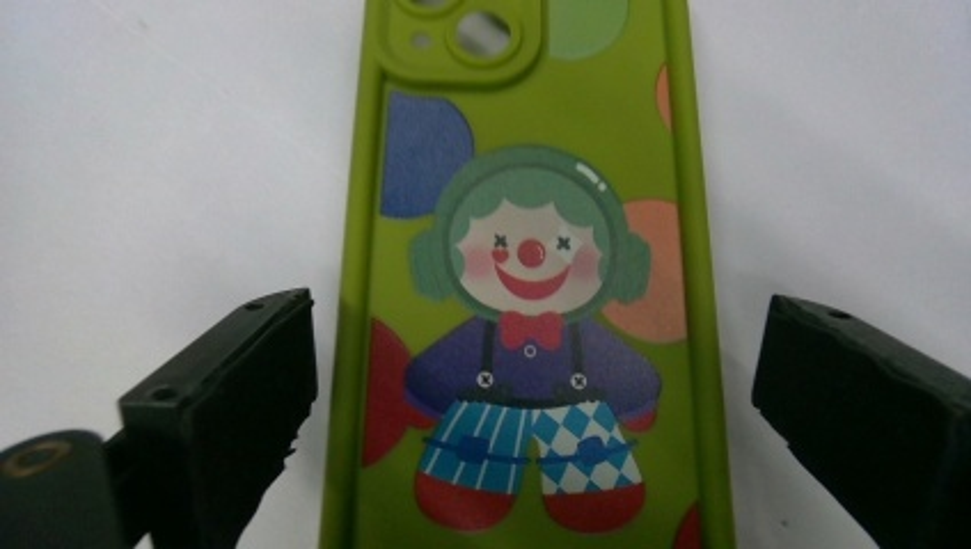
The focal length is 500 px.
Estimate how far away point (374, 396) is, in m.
0.095
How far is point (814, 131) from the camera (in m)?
0.118
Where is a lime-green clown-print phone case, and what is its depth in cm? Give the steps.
Position in the image: (527, 426)
Edge pixels: (344, 274), (708, 274)
Size in the image = 708 - 344 = 364 px
Physical size ≈ 7.3 cm
Distance from the camera = focal length × physical size / size in the image = 500 × 7.3 / 364 = 10.0 cm
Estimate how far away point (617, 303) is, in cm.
10.0
